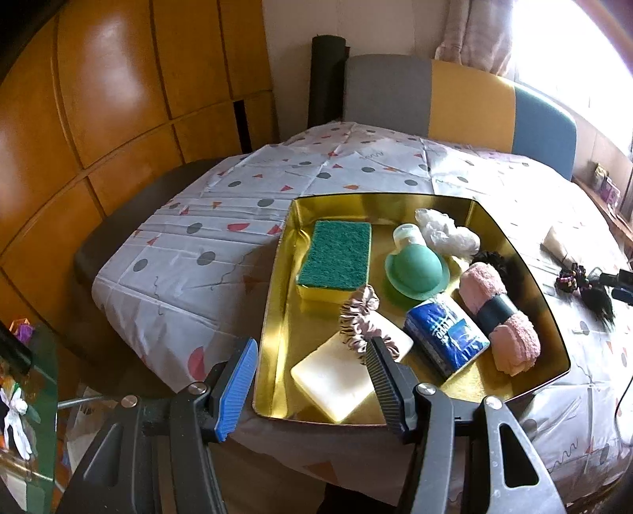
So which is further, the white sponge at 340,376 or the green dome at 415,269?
green dome
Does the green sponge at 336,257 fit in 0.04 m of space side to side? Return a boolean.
False
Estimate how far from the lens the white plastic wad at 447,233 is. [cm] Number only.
24.8
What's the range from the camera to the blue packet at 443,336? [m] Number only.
0.181
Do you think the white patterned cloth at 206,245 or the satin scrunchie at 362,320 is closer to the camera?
satin scrunchie
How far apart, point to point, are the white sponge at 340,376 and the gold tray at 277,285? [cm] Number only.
10.2
